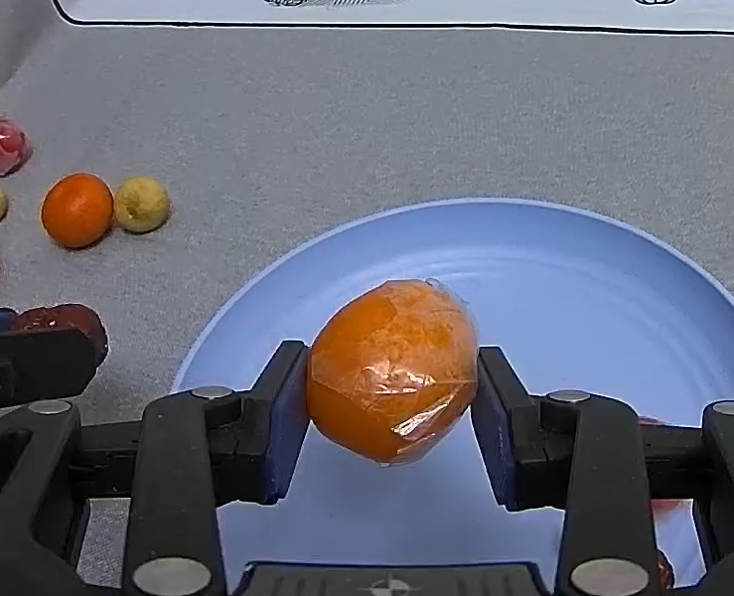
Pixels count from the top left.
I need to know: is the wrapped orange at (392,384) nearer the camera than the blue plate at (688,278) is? yes
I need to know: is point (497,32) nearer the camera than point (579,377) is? no
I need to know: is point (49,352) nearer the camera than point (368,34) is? yes
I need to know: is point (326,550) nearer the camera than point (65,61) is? yes
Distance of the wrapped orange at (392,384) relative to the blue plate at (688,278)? 6.3 inches
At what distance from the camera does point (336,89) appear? 16.3 inches
